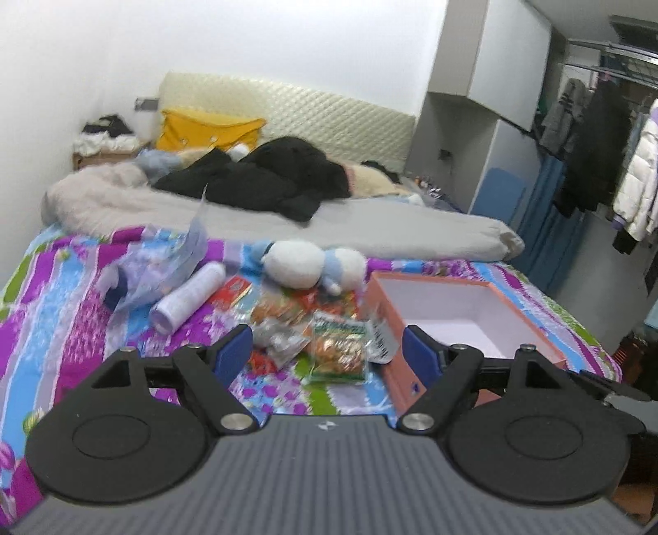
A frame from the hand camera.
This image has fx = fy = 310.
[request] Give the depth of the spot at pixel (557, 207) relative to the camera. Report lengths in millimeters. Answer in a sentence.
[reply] The spot at pixel (557, 207) appears at a camera distance of 1444 mm.
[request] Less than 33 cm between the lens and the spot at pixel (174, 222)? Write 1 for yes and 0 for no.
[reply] 0
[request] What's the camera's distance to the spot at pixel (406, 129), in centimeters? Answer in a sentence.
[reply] The distance from the camera to the spot at pixel (406, 129) is 216.4 cm.
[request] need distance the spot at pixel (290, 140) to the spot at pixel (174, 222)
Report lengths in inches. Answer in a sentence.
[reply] The actual distance between the spot at pixel (290, 140) and the spot at pixel (174, 222) is close to 22.9 in.
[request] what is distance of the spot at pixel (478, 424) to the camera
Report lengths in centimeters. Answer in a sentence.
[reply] The range from the camera to the spot at pixel (478, 424) is 5.5 cm.
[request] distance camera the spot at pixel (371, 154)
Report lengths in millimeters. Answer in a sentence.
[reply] Seen from the camera, the spot at pixel (371, 154) lies at a depth of 2166 mm.
